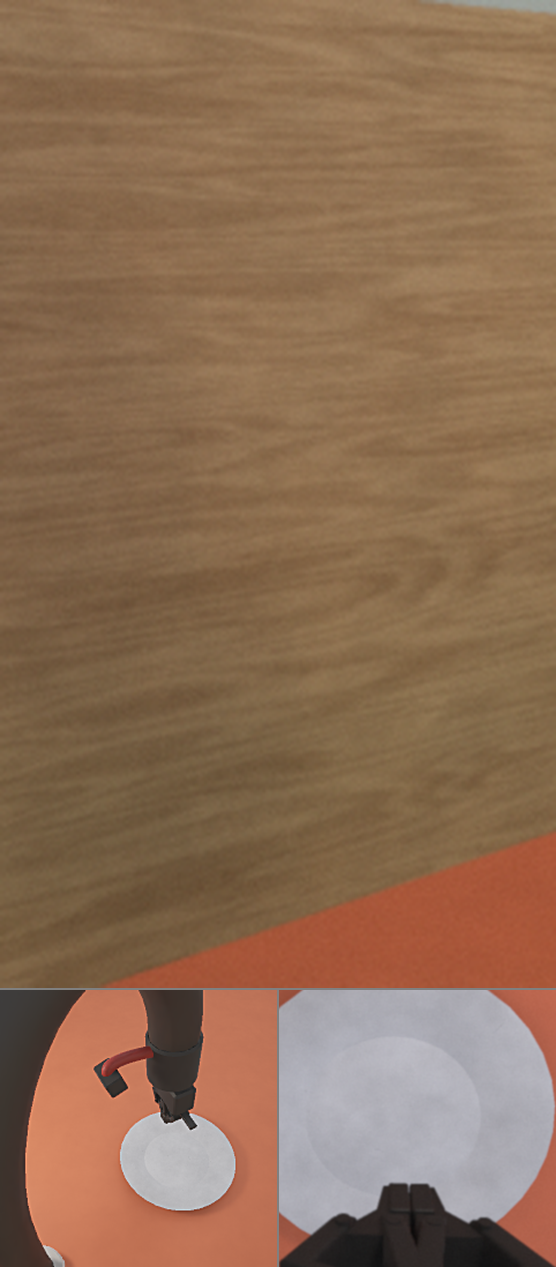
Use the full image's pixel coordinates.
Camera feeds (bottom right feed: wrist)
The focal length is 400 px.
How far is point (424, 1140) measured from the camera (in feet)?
1.005

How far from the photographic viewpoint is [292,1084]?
275 mm

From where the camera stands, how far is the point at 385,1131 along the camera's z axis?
0.988ft

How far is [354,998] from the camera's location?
0.815 ft

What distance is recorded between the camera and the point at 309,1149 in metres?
0.302

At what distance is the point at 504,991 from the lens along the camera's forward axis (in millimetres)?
267

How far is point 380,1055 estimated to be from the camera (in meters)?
0.275
